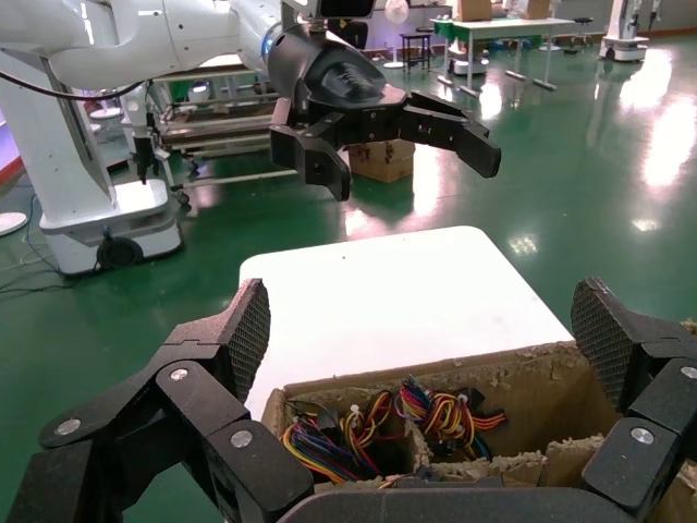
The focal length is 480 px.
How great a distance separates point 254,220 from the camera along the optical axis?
2.294 m

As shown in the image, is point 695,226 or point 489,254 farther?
point 695,226

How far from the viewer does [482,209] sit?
2138mm

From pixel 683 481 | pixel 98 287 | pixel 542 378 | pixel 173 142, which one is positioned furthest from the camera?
pixel 173 142

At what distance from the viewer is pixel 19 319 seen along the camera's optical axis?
184.8 cm

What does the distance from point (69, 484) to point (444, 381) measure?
34.8 centimetres

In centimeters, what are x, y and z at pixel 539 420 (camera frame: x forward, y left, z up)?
(42.5, -17.8, -14.7)

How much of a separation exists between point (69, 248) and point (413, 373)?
1.973 metres

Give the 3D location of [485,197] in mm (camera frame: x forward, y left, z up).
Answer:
(2228, -656, 305)

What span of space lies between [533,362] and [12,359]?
183.1 cm

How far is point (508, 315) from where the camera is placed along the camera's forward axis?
0.832m

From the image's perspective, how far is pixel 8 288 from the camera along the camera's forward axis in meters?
2.031

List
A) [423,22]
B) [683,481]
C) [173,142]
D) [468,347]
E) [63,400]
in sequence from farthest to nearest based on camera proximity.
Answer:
[423,22]
[173,142]
[63,400]
[468,347]
[683,481]

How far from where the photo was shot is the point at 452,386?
39.6 centimetres

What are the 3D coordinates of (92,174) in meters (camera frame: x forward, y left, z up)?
(1.882, 0.967, 0.328)

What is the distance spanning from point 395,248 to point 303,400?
2.269 ft

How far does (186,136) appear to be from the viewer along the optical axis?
8.287 feet

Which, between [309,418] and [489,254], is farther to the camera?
[489,254]

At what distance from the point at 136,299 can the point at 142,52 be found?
1590mm

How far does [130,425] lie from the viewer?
3.75 inches

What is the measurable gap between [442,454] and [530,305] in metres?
0.568

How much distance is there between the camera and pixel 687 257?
5.646 ft

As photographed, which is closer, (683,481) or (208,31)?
(683,481)
